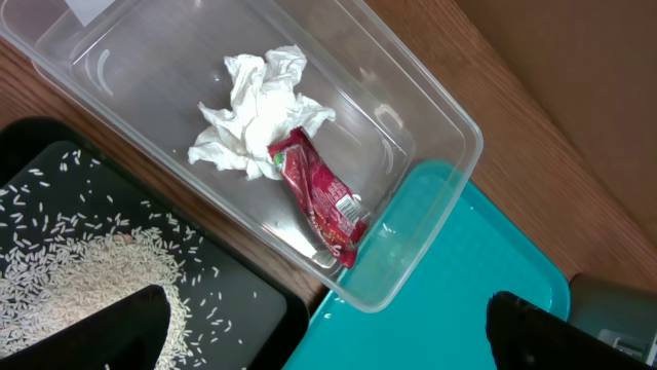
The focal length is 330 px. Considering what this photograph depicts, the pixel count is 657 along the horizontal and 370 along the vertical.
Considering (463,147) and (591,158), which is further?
(591,158)

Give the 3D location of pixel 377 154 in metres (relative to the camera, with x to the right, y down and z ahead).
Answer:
(0.052, -0.035, 0.366)

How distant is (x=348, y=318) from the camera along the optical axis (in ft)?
1.132

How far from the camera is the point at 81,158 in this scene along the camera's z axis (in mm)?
270

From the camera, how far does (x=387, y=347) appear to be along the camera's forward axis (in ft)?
1.179

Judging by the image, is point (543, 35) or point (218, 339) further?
point (543, 35)

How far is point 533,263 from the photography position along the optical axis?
44.1cm

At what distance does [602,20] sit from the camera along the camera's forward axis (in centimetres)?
34.6

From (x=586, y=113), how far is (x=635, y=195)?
0.165 metres

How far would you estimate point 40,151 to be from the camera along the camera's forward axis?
0.855 feet

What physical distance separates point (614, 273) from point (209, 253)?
58.7cm

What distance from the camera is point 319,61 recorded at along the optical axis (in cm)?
34.6

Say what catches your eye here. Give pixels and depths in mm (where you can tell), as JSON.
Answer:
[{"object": "clear tub", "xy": [467, 130]}, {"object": "crumpled white tissue", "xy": [257, 113], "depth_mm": 274}]

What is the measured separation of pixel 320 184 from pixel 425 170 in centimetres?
13.7

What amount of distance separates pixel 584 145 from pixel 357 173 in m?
0.362

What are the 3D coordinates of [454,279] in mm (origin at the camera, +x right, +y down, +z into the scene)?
(148, 111, 397)

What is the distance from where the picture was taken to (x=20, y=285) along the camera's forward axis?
0.251 m

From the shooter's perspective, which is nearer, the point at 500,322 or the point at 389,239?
the point at 500,322
